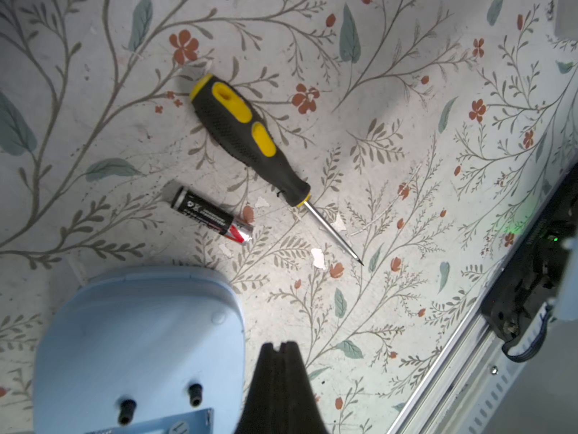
How far from the camera would you say point 316,197 is? (Unit: centimeters)
Answer: The depth of point 316,197 is 16.9 centimeters.
Depth reading at point 494,34? (Unit: centimeters)
Answer: The camera is separated from point 494,34 by 21.0 centimeters.
Who's farther from the camera here, point 309,246 or point 376,292?
Answer: Between point 309,246 and point 376,292, the one lying at greater depth is point 376,292.
Could you estimate how far point 483,109 is from the camera? (Unit: centimeters)
Answer: In camera coordinates, point 483,109 has a depth of 21.7 centimeters.
Distance of point 201,369 from the lens? (Unit: centimeters)
Answer: Point 201,369 appears at a camera distance of 11.3 centimeters.
Find the distance between point 391,148 and the camera. (Unit: centimeters)
Answer: The camera's distance to point 391,148 comes out to 18.7 centimeters.
